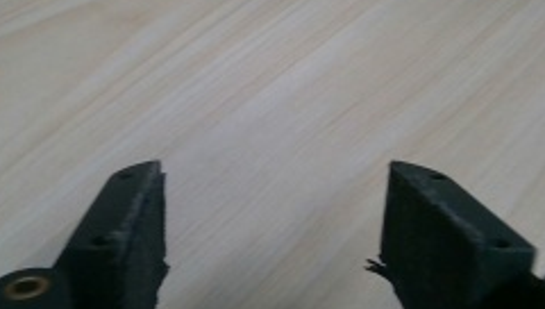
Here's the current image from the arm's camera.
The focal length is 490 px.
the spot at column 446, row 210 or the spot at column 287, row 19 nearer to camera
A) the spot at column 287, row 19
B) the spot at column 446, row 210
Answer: B
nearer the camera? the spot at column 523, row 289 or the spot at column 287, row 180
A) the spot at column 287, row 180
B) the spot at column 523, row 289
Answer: B
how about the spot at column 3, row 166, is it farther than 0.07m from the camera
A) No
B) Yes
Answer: B
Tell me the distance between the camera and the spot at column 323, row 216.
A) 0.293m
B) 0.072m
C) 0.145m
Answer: C
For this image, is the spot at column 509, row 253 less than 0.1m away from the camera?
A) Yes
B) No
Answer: A
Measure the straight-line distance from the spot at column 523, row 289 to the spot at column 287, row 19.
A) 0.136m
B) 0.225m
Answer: A
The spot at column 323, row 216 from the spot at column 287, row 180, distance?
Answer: 0.015m
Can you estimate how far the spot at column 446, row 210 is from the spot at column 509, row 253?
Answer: 0.013m
